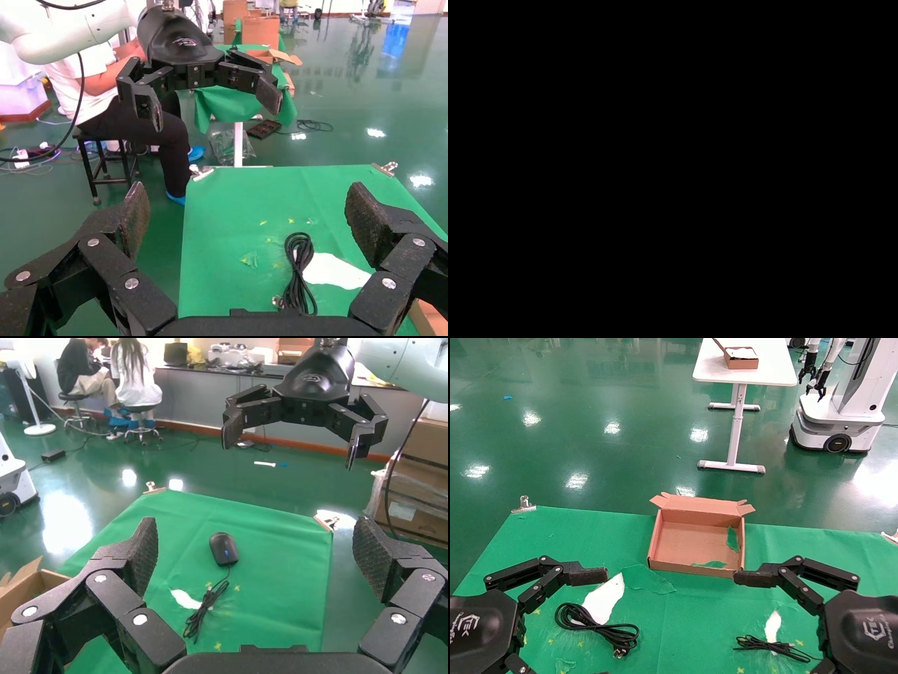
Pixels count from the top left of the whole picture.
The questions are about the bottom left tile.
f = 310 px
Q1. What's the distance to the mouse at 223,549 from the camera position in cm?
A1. approx. 73.0 centimetres

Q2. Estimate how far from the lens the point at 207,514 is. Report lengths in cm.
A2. approx. 89.9 centimetres

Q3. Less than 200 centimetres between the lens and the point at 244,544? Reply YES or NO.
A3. YES

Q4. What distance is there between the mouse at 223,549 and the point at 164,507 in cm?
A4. approx. 27.9 centimetres

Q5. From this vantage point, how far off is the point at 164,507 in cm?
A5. approx. 92.1 centimetres

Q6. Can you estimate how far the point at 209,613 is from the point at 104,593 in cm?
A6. approx. 54.0 centimetres

